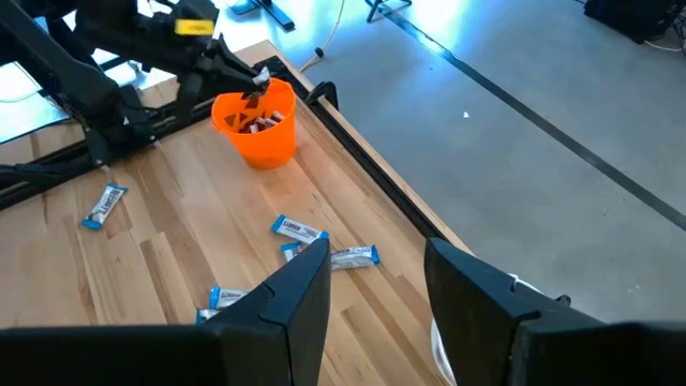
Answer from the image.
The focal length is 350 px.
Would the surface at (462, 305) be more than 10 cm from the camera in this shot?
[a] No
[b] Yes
a
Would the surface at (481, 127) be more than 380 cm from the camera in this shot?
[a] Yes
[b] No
b
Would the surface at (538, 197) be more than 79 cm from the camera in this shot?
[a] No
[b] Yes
b
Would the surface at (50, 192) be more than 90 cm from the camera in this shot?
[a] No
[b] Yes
a
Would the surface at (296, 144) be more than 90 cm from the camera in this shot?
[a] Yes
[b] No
b
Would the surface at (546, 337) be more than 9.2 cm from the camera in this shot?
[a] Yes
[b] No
b
